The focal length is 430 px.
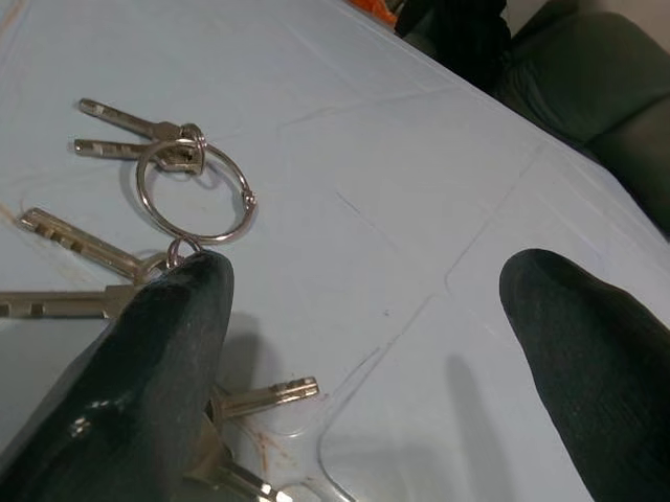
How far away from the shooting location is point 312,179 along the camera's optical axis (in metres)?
0.196

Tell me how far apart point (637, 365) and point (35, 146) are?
16.3 cm

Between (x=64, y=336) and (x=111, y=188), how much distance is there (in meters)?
0.050

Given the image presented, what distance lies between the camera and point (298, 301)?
148 millimetres

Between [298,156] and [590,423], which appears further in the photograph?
[298,156]

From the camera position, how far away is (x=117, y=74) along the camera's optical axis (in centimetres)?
16.7

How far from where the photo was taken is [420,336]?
0.174 metres

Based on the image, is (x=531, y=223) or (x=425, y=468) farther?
(x=531, y=223)

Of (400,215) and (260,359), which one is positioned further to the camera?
(400,215)

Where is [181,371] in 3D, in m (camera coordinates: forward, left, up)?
(0.068, 0.025, -0.020)

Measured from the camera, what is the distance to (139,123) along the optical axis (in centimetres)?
15.6

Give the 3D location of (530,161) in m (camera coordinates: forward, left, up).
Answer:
(0.427, -0.197, 0.085)

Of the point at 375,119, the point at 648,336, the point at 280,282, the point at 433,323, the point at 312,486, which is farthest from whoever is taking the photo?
the point at 375,119

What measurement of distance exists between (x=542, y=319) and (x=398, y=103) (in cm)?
26.1

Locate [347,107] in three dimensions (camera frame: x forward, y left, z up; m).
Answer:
(0.262, -0.008, 0.086)

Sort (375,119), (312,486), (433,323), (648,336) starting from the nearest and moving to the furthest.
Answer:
(648,336) < (312,486) < (433,323) < (375,119)

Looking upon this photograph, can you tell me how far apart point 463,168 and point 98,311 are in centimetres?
26.3

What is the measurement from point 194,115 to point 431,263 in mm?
128

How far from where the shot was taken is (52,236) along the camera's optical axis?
0.119m

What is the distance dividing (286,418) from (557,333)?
0.078 m

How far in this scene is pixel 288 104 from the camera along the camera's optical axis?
22.5cm

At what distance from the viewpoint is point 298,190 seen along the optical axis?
18.4 cm

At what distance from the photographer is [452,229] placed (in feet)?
0.805
